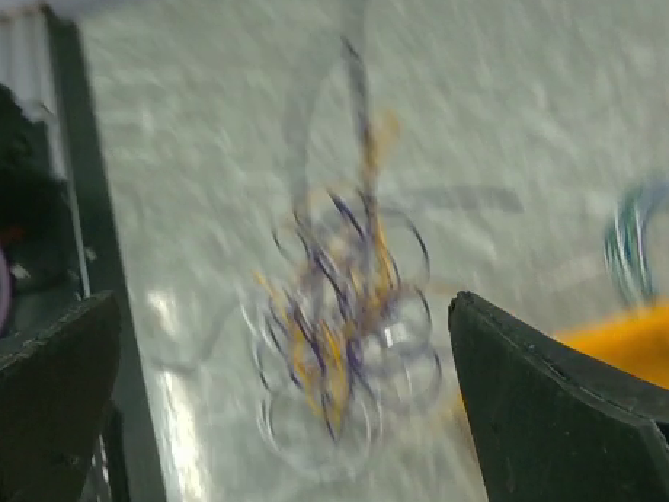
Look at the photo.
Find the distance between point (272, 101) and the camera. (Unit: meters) 0.591 meters
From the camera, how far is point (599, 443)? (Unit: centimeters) 7.6 centimeters
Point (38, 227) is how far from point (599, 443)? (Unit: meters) 0.546 meters
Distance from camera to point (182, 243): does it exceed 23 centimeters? yes
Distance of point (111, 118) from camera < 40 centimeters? no
